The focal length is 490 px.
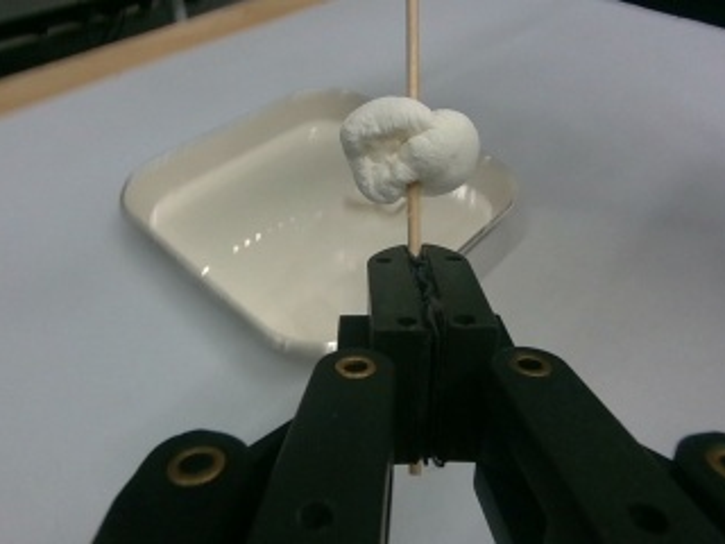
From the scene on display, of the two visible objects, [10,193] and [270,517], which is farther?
[10,193]

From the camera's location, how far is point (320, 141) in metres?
0.29

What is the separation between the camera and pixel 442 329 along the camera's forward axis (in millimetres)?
80

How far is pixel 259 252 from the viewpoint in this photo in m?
0.23

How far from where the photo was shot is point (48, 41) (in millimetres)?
1683

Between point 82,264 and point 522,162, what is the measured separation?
23.7cm

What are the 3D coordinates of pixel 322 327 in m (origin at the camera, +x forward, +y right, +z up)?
(0.202, -0.016, -0.023)

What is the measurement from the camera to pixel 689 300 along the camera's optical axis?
21.6cm

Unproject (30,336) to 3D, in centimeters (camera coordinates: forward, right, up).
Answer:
(20.0, -13.5, -2.6)

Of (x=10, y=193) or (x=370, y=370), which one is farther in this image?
(x=10, y=193)

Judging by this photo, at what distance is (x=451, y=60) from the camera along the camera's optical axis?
0.37 m

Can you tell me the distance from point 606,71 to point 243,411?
1.162 ft

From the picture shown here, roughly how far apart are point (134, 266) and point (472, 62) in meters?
0.28

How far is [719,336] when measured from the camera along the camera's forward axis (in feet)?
0.67

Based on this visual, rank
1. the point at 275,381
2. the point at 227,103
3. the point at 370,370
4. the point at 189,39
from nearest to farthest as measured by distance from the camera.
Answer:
1. the point at 370,370
2. the point at 275,381
3. the point at 227,103
4. the point at 189,39

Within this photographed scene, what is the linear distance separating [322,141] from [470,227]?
0.11 m

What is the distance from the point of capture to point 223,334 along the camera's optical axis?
202 mm
